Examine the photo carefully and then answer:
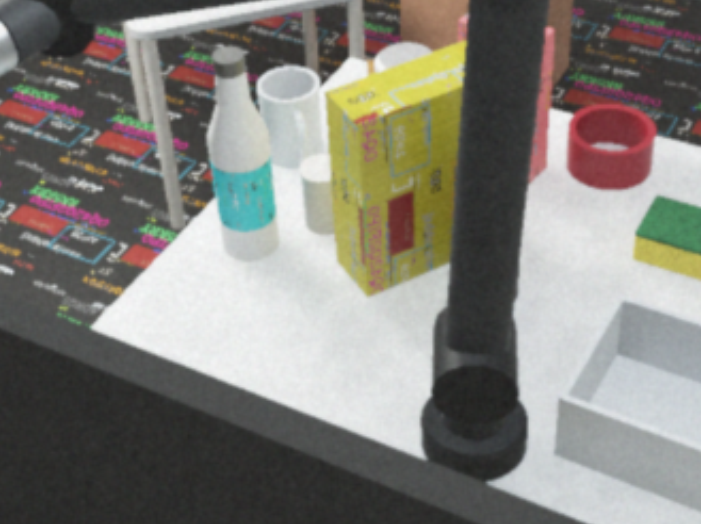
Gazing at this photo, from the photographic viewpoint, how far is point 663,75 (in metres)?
2.874

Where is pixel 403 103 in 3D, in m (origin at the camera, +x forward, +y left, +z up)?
(1.177, -0.048, 0.142)

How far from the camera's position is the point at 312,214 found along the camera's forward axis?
1356mm

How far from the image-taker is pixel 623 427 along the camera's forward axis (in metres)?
1.075

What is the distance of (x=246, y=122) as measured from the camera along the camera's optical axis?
1.245 meters

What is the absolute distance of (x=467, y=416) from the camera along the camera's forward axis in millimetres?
1075

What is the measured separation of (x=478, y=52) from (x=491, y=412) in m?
0.331

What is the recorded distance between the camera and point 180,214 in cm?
253.9

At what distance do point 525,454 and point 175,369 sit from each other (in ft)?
1.915

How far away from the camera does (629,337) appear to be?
47.22 inches

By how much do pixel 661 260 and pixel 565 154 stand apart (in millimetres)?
205

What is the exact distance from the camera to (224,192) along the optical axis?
50.83 inches

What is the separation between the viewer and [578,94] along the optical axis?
2835 millimetres

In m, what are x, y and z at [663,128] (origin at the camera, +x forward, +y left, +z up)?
(2.729, -0.648, 0.276)

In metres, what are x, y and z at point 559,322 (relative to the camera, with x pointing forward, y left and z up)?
(1.259, -0.198, -0.057)
